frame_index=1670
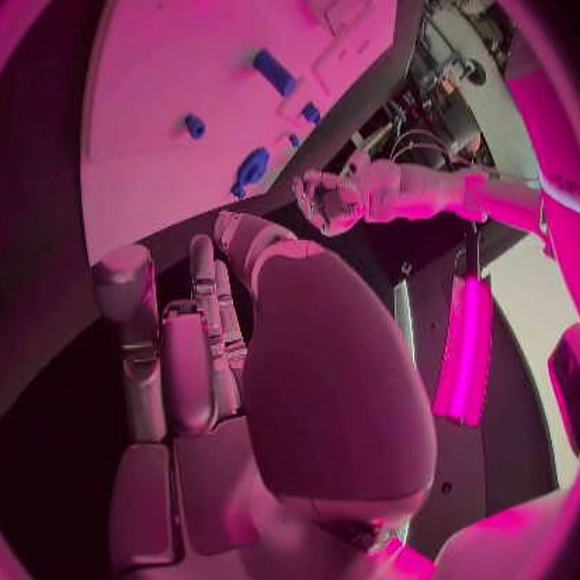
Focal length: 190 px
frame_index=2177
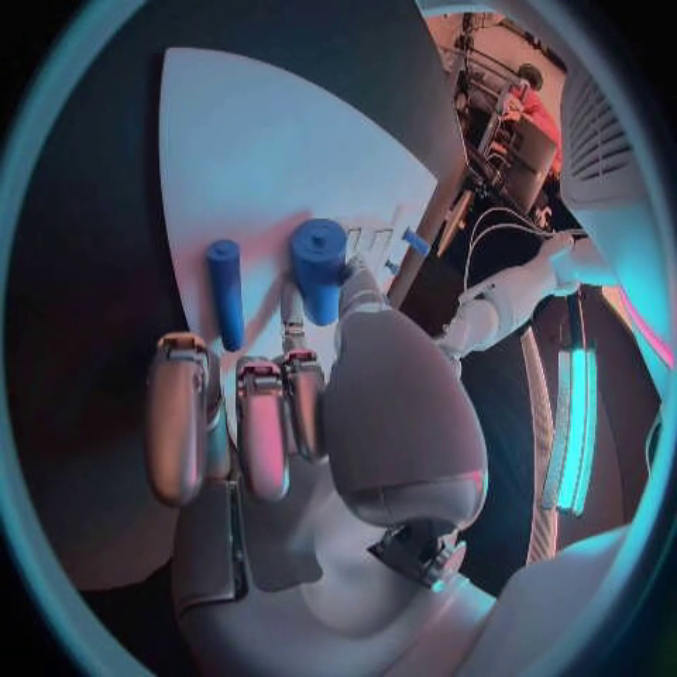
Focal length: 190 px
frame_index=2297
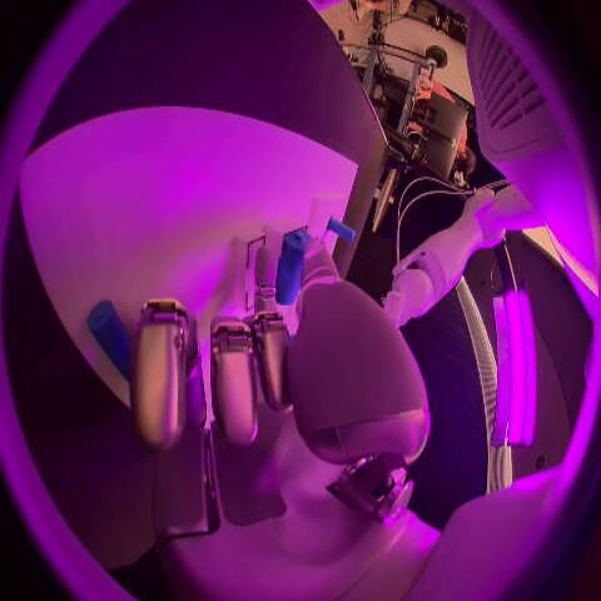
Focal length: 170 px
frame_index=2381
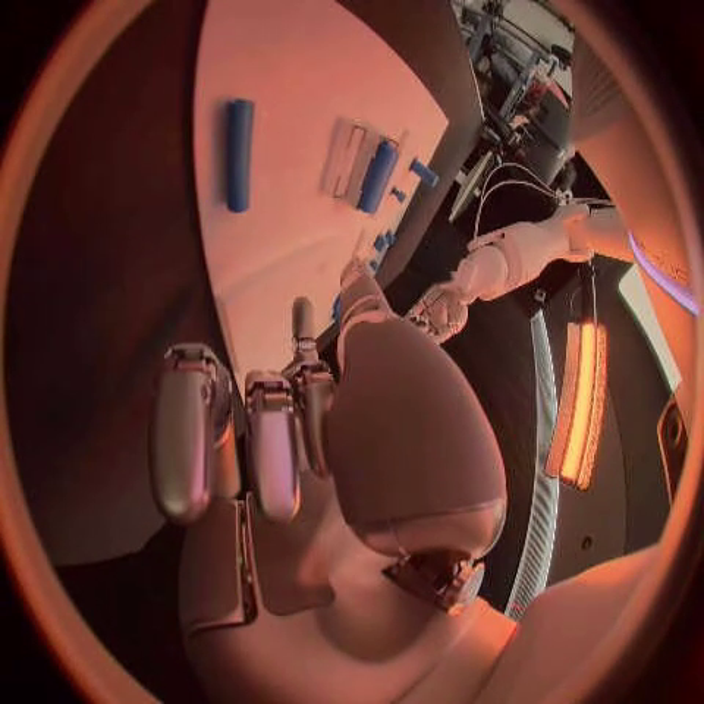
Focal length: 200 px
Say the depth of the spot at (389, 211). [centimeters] 30
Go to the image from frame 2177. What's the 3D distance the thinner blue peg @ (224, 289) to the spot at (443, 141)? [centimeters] 35
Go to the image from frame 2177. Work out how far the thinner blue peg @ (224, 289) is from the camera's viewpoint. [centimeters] 8
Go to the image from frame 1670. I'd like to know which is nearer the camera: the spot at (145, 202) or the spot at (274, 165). spot at (145, 202)
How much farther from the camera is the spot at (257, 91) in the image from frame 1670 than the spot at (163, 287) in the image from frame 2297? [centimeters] 8
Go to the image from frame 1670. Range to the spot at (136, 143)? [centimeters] 10
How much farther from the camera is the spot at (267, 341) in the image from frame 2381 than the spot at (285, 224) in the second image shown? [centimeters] 15
